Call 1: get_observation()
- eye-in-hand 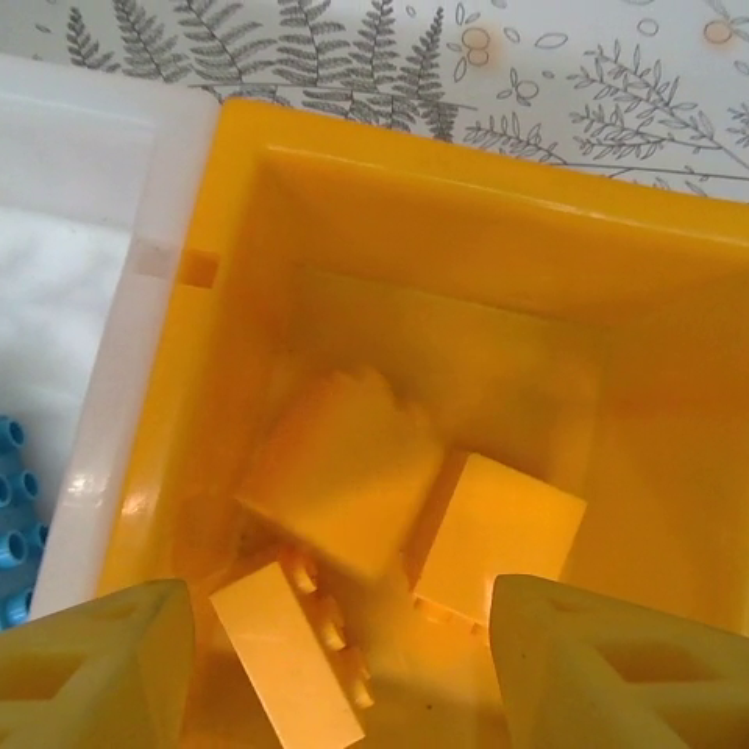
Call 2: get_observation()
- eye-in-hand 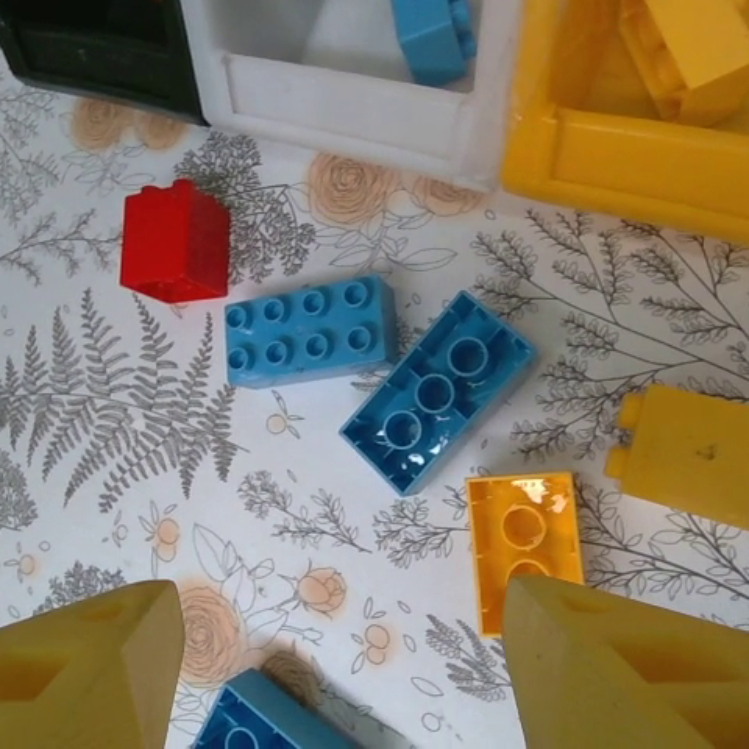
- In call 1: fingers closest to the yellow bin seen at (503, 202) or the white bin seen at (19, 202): The yellow bin.
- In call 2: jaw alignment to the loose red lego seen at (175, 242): Left: 62 mm and up: 18 mm.
